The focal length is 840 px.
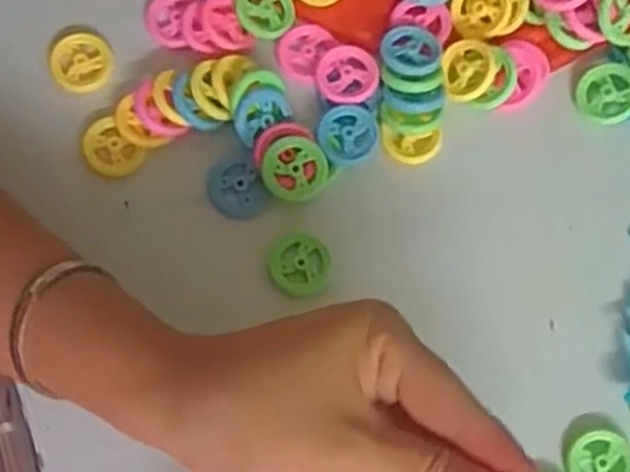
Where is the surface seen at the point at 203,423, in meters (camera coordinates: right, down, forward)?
(-0.037, 0.063, 0.277)

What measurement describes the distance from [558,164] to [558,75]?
0.044 m

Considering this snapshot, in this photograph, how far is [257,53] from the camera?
400mm

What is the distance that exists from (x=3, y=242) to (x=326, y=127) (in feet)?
0.502

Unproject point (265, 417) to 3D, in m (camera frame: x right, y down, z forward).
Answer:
(-0.016, 0.058, 0.267)

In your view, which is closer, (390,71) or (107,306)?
(107,306)

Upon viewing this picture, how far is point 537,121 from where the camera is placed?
403 mm

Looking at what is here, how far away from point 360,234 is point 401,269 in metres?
0.025

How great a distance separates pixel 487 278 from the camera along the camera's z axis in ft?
1.266

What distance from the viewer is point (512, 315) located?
0.383 meters

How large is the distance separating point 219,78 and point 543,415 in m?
0.212

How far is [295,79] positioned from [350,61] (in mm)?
28

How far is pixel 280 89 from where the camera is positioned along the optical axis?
0.391 m

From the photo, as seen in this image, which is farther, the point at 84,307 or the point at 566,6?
the point at 566,6

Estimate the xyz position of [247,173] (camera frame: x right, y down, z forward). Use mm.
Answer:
(-31, -29, 388)

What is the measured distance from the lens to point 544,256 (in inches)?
15.36

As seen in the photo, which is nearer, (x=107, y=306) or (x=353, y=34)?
(x=107, y=306)

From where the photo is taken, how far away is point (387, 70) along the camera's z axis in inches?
15.68

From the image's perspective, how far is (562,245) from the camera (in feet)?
1.286

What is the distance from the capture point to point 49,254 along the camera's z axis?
318mm

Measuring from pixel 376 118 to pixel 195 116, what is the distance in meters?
0.084
